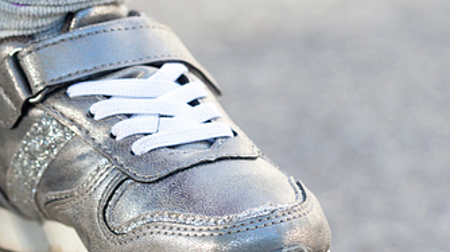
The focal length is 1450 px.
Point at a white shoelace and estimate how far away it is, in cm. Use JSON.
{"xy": [155, 109], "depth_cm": 52.0}
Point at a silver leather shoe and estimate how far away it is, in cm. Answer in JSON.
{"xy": [135, 171], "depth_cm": 50.5}
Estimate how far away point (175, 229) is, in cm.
48.5
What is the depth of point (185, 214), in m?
0.487
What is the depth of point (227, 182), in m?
0.493
